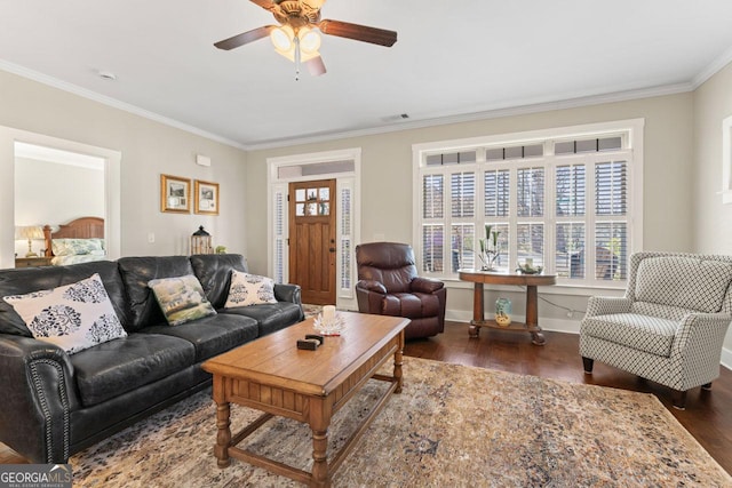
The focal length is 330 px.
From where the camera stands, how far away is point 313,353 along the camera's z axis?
1766mm

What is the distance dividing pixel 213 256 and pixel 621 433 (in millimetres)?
3485

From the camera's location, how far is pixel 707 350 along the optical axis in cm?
225

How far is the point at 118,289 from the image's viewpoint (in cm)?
246

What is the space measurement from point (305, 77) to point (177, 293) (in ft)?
7.76

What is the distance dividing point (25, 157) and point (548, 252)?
25.2ft

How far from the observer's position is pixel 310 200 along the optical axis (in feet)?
17.6

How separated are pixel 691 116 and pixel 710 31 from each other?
1.18m

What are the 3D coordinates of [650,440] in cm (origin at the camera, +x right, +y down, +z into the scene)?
(157, 109, 182)

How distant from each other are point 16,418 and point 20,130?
2924mm

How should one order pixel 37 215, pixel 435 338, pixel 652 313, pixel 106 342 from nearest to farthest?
1. pixel 106 342
2. pixel 652 313
3. pixel 435 338
4. pixel 37 215

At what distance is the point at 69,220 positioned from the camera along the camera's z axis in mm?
5500

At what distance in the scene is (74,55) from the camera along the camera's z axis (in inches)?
112

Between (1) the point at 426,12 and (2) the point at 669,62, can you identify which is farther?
(2) the point at 669,62

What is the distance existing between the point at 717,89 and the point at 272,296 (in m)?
4.62

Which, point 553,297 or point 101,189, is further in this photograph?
point 101,189

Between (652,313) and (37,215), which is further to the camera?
(37,215)

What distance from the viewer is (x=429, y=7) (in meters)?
2.29

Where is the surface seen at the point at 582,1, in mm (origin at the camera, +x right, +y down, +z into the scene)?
(1479, -1655, 2240)

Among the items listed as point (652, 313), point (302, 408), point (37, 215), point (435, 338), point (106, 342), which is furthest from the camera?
point (37, 215)

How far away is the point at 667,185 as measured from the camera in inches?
139

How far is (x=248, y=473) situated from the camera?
1.56 m

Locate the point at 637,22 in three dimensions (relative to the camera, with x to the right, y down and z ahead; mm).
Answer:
(2030, -1658, 2453)
